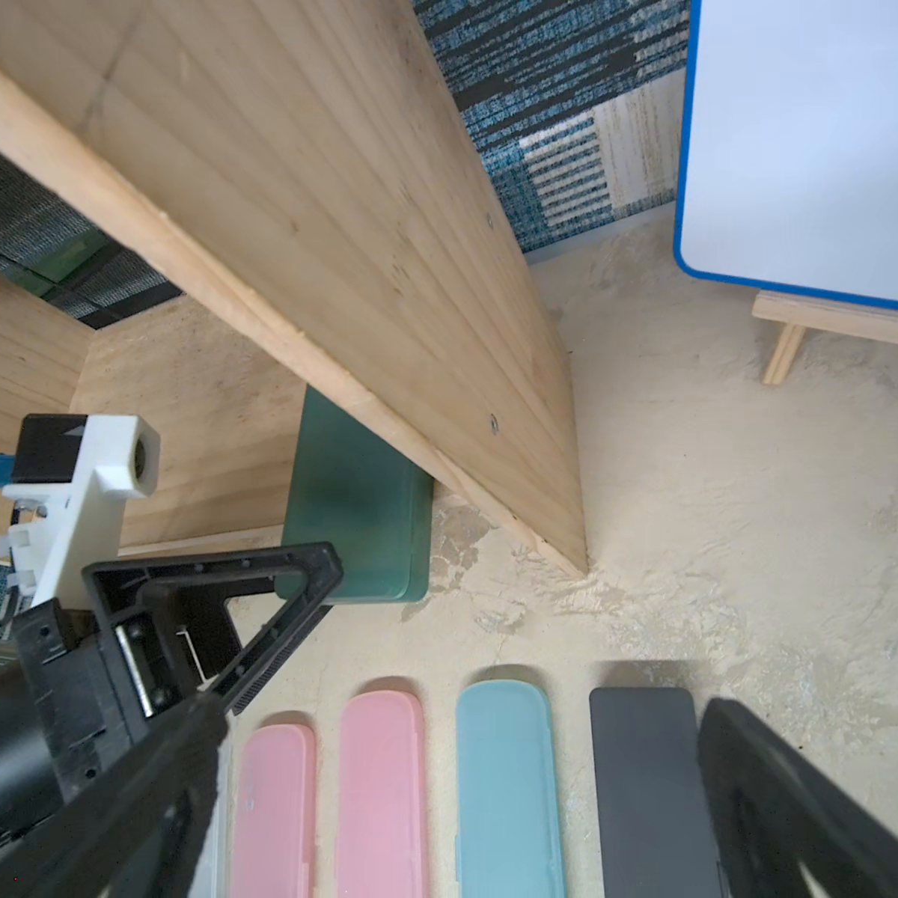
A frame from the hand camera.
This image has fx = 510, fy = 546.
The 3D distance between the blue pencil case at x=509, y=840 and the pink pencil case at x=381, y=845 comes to 113 millimetres.
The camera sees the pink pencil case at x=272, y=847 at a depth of 441 millimetres.
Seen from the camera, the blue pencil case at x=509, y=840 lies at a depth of 358 millimetres.
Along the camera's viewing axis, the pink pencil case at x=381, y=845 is 402 millimetres out.
